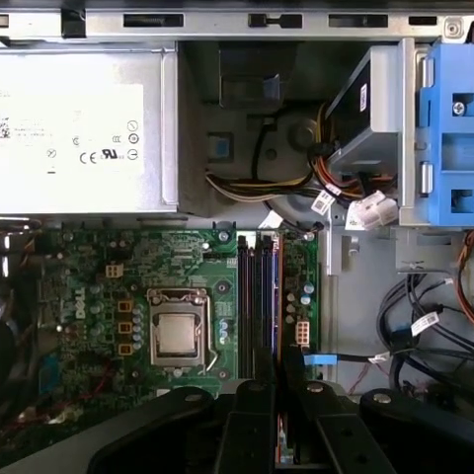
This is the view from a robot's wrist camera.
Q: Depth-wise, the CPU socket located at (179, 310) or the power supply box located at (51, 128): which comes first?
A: the power supply box
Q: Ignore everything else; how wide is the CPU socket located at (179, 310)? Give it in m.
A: 0.05 meters
